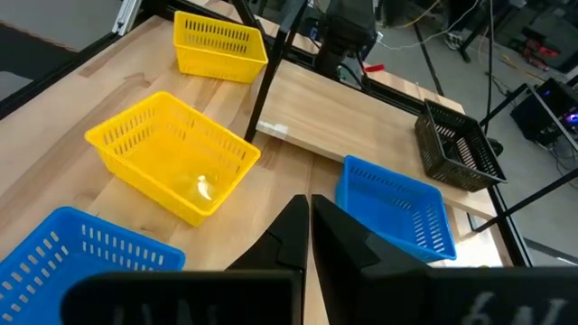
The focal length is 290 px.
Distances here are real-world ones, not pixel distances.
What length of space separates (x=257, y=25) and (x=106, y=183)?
0.398 m

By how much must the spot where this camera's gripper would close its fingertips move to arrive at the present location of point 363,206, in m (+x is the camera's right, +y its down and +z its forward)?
(0.100, 0.047, 0.314)

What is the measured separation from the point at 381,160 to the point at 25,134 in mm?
448

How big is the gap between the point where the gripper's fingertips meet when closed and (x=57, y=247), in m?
0.248

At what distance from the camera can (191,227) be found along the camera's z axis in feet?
1.055

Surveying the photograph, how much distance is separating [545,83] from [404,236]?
348.5 centimetres

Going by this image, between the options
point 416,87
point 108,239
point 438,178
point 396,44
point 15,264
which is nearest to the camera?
point 15,264

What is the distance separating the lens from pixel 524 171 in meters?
2.392

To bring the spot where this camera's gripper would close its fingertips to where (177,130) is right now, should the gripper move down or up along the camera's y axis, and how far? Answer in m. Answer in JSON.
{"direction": "up", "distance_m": 0.057}

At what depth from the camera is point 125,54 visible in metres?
0.465

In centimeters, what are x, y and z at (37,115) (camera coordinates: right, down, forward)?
(-29.3, -5.4, 34.5)

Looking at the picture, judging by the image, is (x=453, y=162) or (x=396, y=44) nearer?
(x=453, y=162)

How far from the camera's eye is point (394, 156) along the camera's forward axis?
0.457m

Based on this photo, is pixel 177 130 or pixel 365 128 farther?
pixel 365 128

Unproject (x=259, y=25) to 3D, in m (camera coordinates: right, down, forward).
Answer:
(-0.051, -0.258, 0.563)

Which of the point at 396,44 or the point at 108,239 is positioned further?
the point at 396,44

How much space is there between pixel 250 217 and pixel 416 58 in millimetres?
3355

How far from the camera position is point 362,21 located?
51.0 centimetres

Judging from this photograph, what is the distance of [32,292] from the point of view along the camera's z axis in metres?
0.231

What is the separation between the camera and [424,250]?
0.336m

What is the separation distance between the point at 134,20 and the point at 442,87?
2999 mm

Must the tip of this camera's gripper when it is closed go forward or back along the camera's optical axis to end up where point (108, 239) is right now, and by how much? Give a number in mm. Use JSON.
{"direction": "forward", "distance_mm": 140}

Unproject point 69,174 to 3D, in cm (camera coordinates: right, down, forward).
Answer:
(-23.1, 1.5, 31.4)

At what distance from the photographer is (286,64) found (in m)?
0.533

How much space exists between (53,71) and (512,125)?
3.567 metres

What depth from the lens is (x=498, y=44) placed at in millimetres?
3853

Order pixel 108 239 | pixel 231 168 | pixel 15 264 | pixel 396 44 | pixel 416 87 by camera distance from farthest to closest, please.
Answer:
pixel 396 44
pixel 416 87
pixel 231 168
pixel 108 239
pixel 15 264
